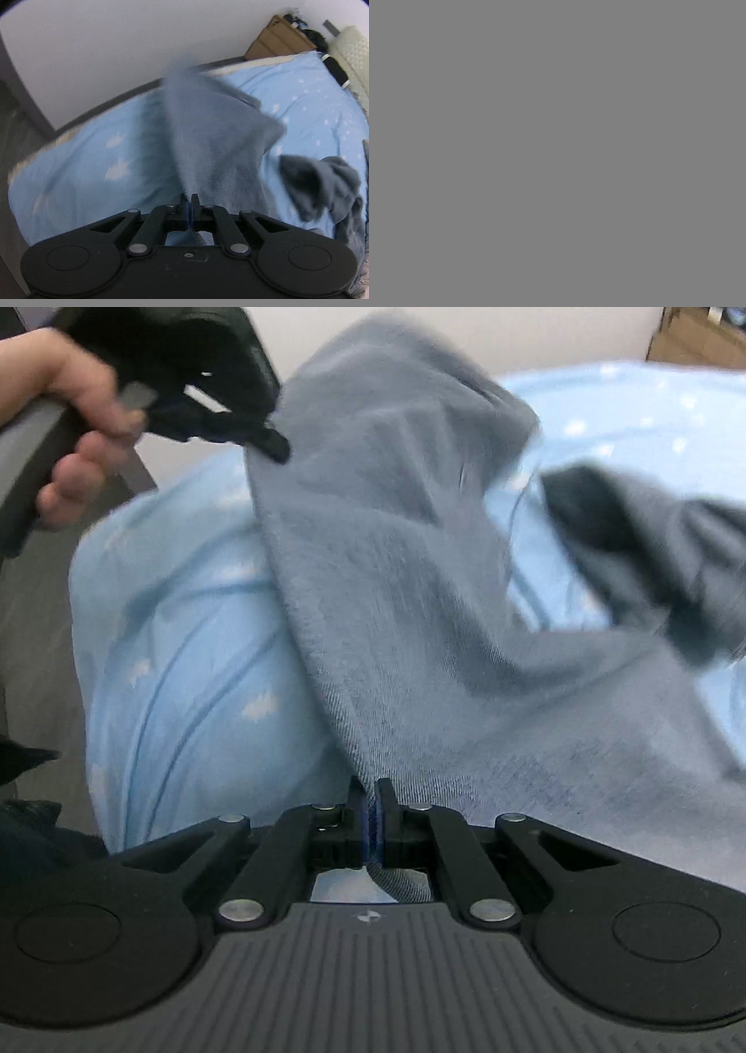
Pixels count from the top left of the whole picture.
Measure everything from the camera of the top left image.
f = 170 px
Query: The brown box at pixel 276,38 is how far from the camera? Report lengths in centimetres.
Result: 96.3 centimetres
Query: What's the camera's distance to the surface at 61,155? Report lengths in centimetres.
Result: 21.1 centimetres
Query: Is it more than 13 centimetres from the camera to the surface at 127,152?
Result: Yes
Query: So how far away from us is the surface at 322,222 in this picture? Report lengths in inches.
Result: 12.0 inches
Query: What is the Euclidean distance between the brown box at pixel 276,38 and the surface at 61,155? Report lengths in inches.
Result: 58.2 inches
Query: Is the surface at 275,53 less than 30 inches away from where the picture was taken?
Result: No
